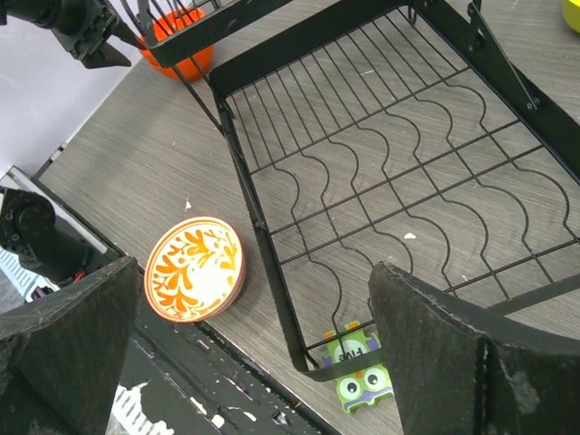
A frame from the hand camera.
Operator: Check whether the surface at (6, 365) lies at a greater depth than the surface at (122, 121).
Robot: No.
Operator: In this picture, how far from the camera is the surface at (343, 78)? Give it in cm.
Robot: 50.7 cm.
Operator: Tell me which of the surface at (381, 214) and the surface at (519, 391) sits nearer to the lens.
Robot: The surface at (519, 391).
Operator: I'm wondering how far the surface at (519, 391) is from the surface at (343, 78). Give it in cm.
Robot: 48.6 cm.
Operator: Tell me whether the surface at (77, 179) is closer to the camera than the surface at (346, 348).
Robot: No.
